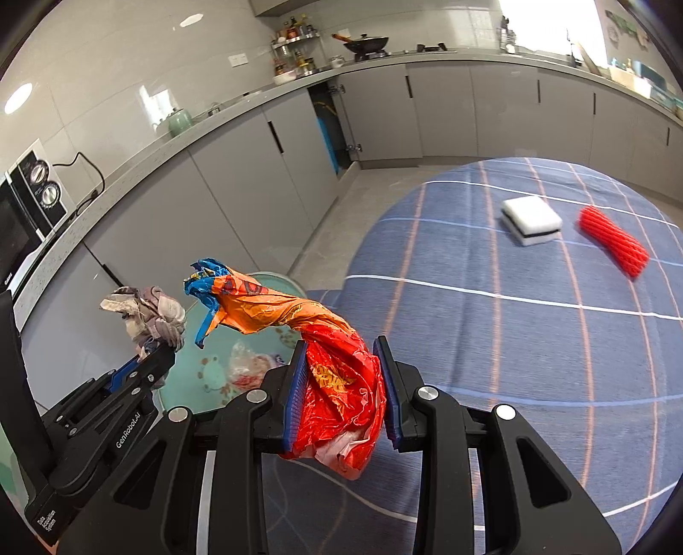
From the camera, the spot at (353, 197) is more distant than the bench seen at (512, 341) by 140 centimeters.
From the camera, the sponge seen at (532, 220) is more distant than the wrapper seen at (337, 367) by 11 centimeters.
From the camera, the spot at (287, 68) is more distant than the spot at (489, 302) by 134 centimeters.
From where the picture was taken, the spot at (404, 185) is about 153 centimeters away.
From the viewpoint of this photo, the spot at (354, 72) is 125 centimeters away.
